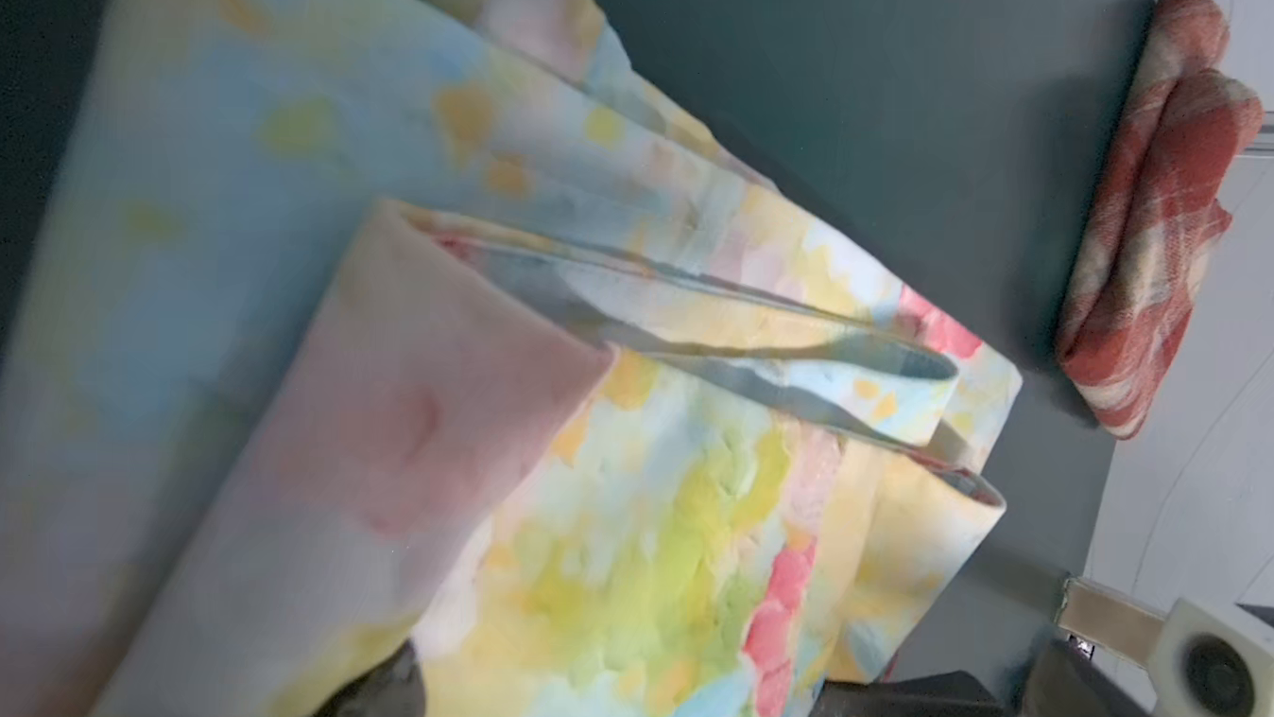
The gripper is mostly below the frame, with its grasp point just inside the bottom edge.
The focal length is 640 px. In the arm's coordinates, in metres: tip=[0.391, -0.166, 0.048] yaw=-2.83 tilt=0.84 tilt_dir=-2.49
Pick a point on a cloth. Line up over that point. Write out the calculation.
Cloth: at (611, 562)
Where the gripper would land: (610, 612)
Gap right in the image: about 0.001 m
Gap up in the image: about 0.009 m
Image right, in the arm's axes = (cos(yaw), sin(yaw)) = (cos(-2.83), sin(-2.83)) = (-0.952, -0.307)
Image up, in the arm's axes = (-sin(yaw), cos(yaw)) = (0.307, -0.952)
Move = gap right * image right + gap up * image up = 0.001 * (-0.952, -0.307) + 0.009 * (0.307, -0.952) = (0.002, -0.009) m
Goal = tip + move = (0.391, -0.166) + (0.002, -0.009) = (0.393, -0.175) m
Distance to move = sqrt(0.002^2 + (-0.009)^2) = 0.009 m
Lined up already (within 0.02 m)? 0.009 < 0.02, so yes
